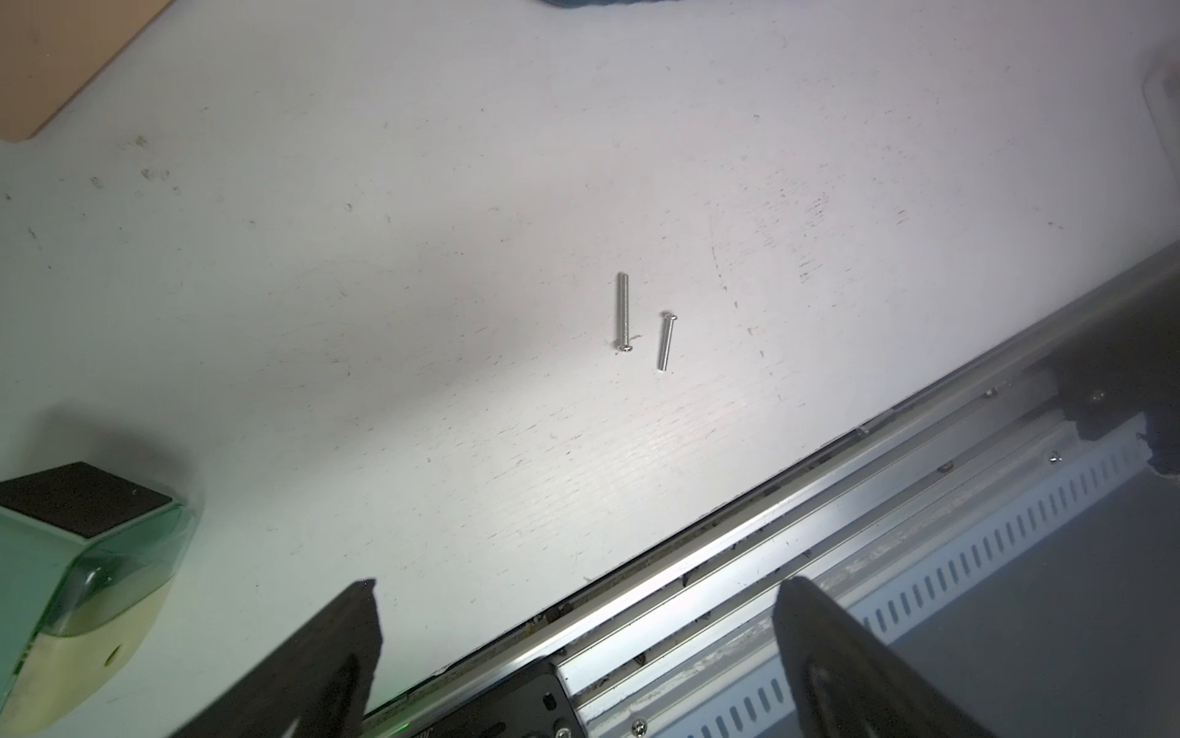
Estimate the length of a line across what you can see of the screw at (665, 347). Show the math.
True size ≈ 3.3 cm
Endpoints: (663, 370), (670, 313)
Size in the image = sqrt((670 - 663)^2 + (370 - 313)^2) = 57 px
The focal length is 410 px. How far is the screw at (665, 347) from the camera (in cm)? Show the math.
Distance from the camera = focal length * true size / size in the image = 410 * 3.3 / 57 = 23.7 cm
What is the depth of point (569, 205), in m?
0.241
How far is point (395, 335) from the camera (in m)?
0.227
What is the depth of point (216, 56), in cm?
20.6
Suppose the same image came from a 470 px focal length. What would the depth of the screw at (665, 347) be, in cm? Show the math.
Distance from the camera = focal length * true size / size in the image = 470 * 3.3 / 57 = 27.2 cm
